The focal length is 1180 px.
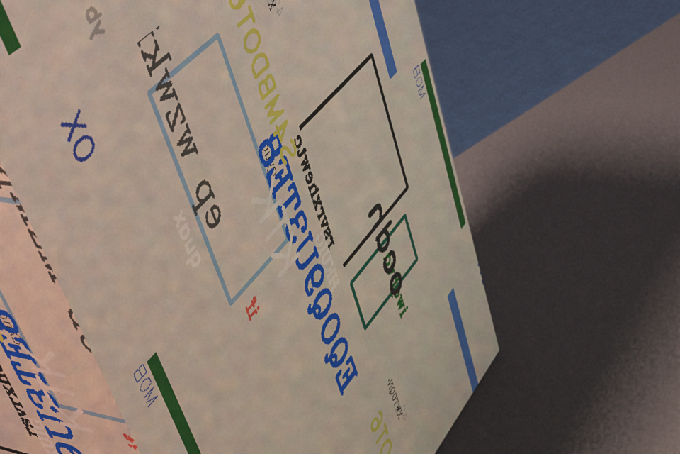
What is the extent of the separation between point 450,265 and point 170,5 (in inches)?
6.41

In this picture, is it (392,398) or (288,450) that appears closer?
(288,450)

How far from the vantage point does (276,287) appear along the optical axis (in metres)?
0.32

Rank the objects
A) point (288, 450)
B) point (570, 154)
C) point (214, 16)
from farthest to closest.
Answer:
point (570, 154) → point (288, 450) → point (214, 16)

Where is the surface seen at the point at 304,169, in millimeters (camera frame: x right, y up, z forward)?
(-10, 16, 326)

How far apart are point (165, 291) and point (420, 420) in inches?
5.54

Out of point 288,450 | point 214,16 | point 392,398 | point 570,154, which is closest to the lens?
point 214,16

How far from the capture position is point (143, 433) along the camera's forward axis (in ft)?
0.92

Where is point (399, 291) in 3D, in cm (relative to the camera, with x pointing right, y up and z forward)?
(1.9, -2.0, 37.5)

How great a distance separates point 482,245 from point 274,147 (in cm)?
20.6

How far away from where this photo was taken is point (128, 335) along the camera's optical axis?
273 mm

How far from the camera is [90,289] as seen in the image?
0.857 feet

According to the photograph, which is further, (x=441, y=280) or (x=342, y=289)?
(x=441, y=280)

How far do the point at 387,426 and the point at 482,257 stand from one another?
13.6cm

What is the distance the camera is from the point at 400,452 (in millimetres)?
385

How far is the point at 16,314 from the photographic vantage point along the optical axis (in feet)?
0.89

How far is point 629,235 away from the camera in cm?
48.2

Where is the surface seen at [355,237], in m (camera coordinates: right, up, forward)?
(0.005, -0.003, 0.351)

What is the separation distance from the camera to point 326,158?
0.34 metres

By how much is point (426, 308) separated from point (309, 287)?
0.07 meters

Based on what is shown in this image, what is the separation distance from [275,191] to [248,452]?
7.0cm

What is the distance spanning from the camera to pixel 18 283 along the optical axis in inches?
10.31

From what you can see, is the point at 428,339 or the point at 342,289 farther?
the point at 428,339
